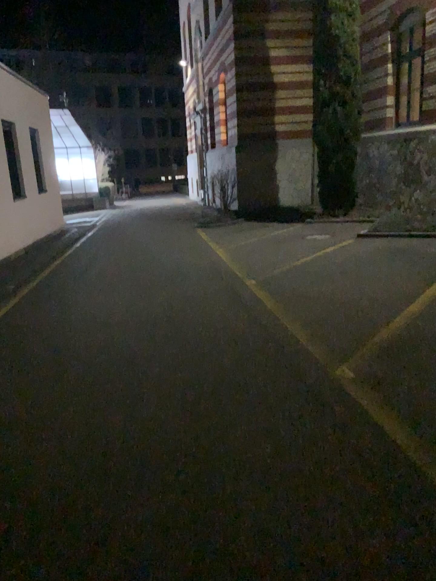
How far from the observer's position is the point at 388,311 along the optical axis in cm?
490

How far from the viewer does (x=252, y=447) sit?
2748mm

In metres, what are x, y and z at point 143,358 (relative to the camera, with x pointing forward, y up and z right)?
(4.27, -0.66, -0.65)

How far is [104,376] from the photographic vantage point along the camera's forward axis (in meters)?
3.94

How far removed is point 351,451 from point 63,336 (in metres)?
3.29

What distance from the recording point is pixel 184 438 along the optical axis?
291cm

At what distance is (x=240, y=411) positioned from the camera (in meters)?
3.18

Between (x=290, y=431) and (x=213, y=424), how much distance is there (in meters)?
0.49

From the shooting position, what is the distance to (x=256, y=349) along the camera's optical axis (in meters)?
4.28

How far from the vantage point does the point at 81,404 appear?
3.48 m

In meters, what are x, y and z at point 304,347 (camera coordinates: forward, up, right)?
(4.24, -0.55, 0.77)

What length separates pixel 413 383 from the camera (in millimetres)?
3322

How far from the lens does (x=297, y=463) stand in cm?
256

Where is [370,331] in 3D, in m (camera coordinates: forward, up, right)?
(4.44, -0.43, 1.41)
